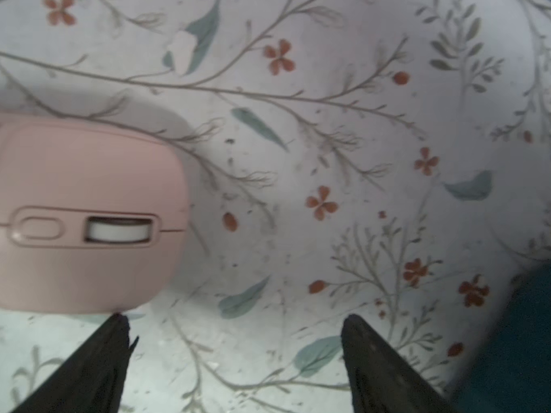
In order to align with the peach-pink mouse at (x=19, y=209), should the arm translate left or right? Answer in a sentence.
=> Aligning the TCP with the peach-pink mouse at (x=19, y=209) requires a shift to the left.
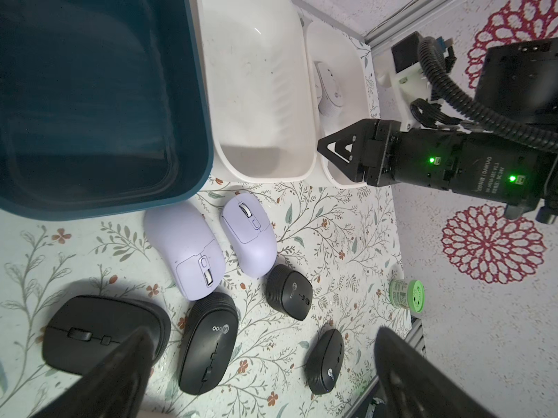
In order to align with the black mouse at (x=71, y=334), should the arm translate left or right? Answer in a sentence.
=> Aligning the TCP with the black mouse at (x=71, y=334) requires a shift to the left.
